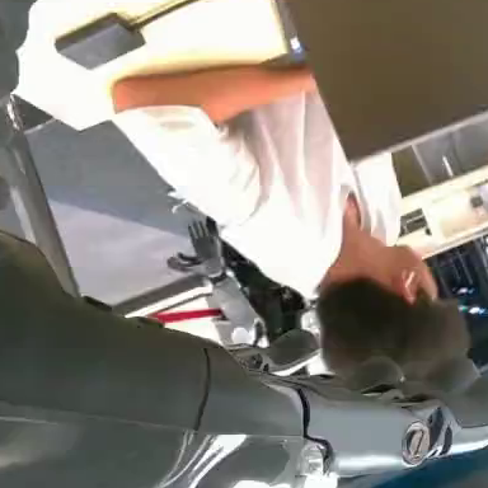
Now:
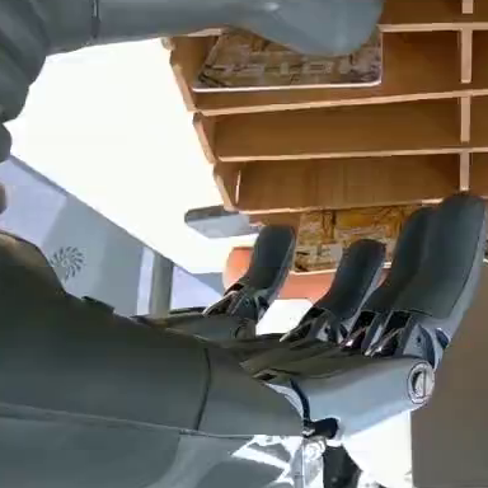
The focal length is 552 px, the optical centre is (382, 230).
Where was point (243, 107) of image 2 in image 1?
out of view
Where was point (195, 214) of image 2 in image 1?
[67, 40]
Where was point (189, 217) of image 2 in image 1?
[63, 46]
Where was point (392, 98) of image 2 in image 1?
out of view
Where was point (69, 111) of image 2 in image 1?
out of view
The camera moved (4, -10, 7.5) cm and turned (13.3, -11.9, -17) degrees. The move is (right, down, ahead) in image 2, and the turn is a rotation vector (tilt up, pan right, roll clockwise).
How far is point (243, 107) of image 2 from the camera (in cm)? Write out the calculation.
Match in image 1: out of view, so can't triangulate
Estimated depth ≈ 19.9 cm
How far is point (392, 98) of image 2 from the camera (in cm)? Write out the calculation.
Match in image 1: out of view, so can't triangulate
Estimated depth ≈ 19.7 cm
